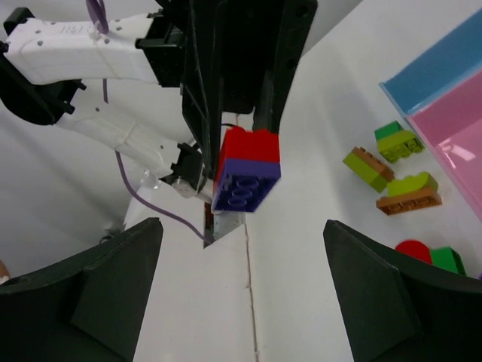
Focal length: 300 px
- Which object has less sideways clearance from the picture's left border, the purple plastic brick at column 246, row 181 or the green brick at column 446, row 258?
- The purple plastic brick
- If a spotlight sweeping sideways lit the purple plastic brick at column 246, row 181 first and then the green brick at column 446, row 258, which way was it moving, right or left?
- Right
